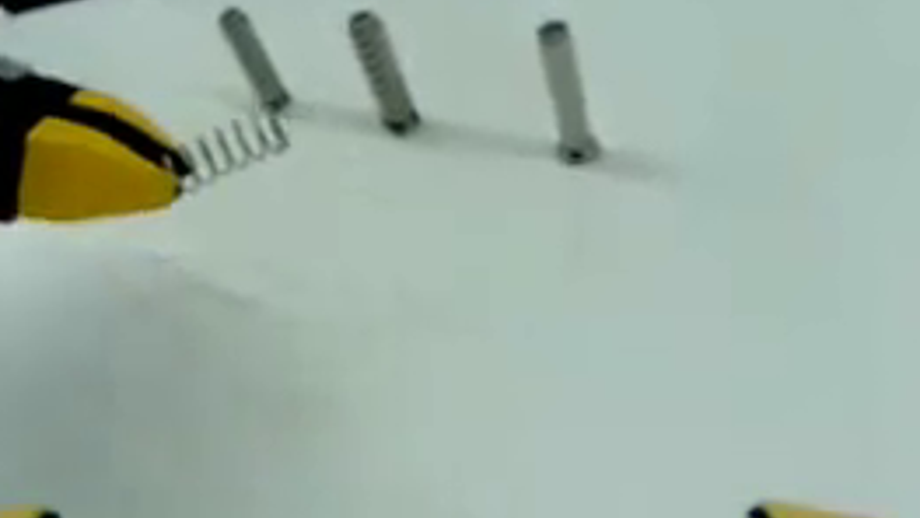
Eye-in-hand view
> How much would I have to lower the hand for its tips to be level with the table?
Approx. 6.9 centimeters
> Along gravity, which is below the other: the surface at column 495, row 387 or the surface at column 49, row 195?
The surface at column 495, row 387
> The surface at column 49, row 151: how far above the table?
Approx. 10.7 centimeters
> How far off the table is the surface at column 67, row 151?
Approx. 10.4 centimeters
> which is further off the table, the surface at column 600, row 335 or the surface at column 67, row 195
The surface at column 67, row 195
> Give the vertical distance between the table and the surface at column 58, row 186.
Approx. 9.7 centimeters
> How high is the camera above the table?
Approx. 19.4 centimeters
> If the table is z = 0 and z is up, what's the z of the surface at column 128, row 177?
Approx. 8.8 centimeters
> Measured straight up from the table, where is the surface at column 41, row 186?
Approx. 10.0 centimeters
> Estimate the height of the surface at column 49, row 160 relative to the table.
Approx. 10.5 centimeters
